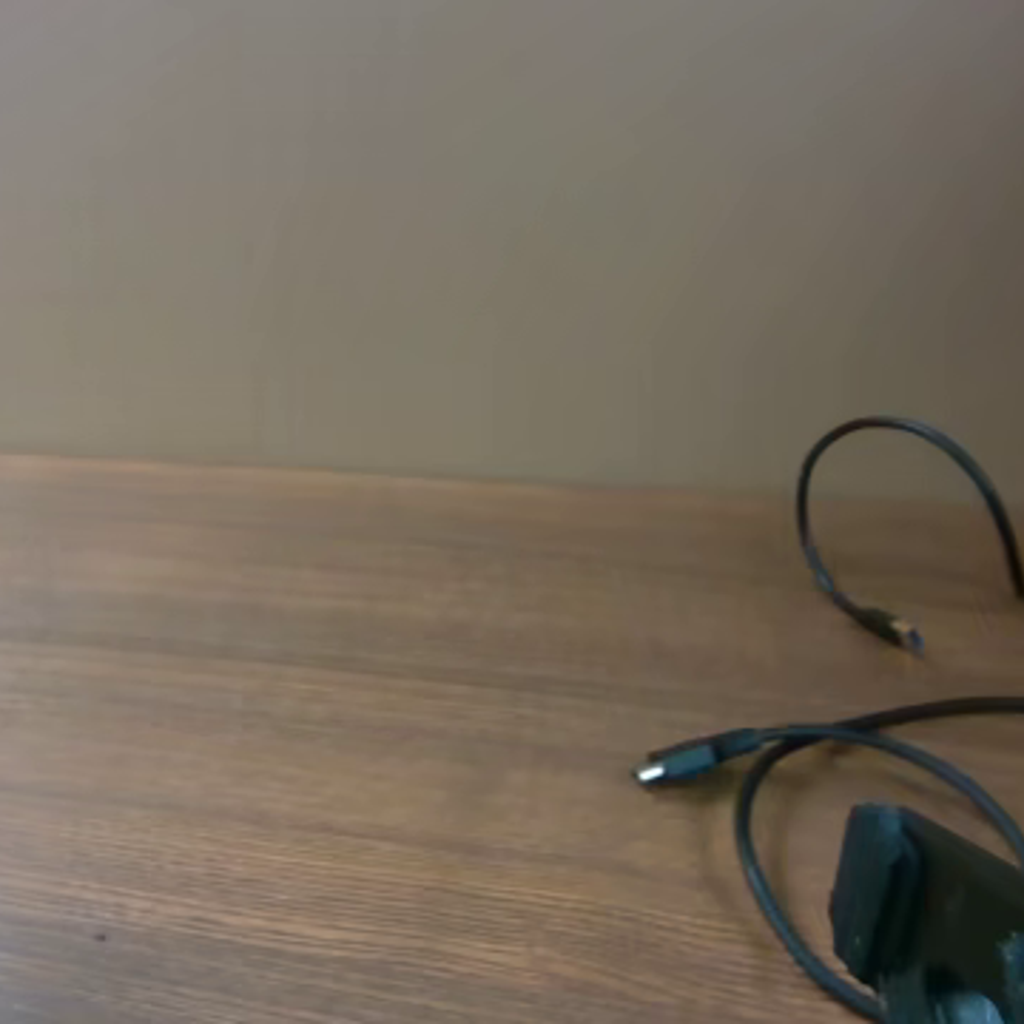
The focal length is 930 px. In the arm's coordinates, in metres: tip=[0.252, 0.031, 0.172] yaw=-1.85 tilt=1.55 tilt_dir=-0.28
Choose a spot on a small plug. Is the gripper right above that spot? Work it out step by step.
Small plug: pixel (692, 758)
Going straight down, the gripper lands: below the image
Error right in the image ≈ 0.108 m
Error up in the image ≈ 0.220 m
Image right, in the arm's axes = (cos(yaw), sin(yaw)) = (cos(-1.85), sin(-1.85)) = (-0.276, -0.961)
Image up, in the arm's axes = (-sin(yaw), cos(yaw)) = (0.961, -0.276)
Move = error right × image right + error up × image up = 0.108 × (-0.276, -0.961) + 0.220 × (0.961, -0.276) = (0.182, -0.165) m
New position = tip + move = (0.252, 0.031) + (0.182, -0.165) = (0.434, -0.134) m
Distance to move = √(0.182² + (-0.165)²) = 0.246 m
Lined up (within 0.02 m)? 0.246 ≥ 0.02, so no
